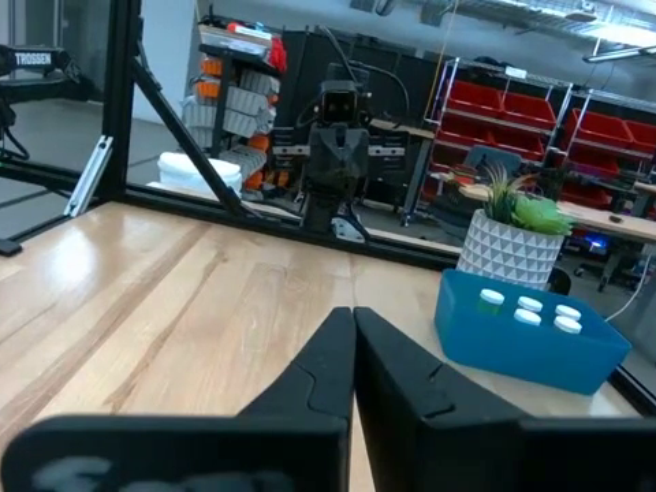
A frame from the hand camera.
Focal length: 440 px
Q1. Can you tell me which is farther away, the surface at column 485, row 29 or the surface at column 603, row 384?
A1. surface at column 485, row 29

Q2. The surface at column 438, row 38 — depth, in centimeters? No need to be exact. Digits only.
A2. 426

Q3. how far is it the surface at column 507, row 94 to the surface at column 485, row 29
(Unit: centimeters) No need to be exact. Digits only.
A3. 82

Q4. 40 cm — is the surface at column 402, row 160 closer than that to the camera? (Y/N)
A4. N

Q5. how far is it the surface at column 603, row 384 to the surface at column 111, row 92
(Unit: centimeters) No need to be exact. Digits only.
A5. 78

Q6. Give the depth of the surface at column 507, row 94 relative to the camera. (Unit: centimeters) No need to be exact. Digits only.
A6. 391

Q7. The surface at column 641, row 405 and the surface at column 111, row 92: which is further from the camera?
A7. surface at column 111, row 92

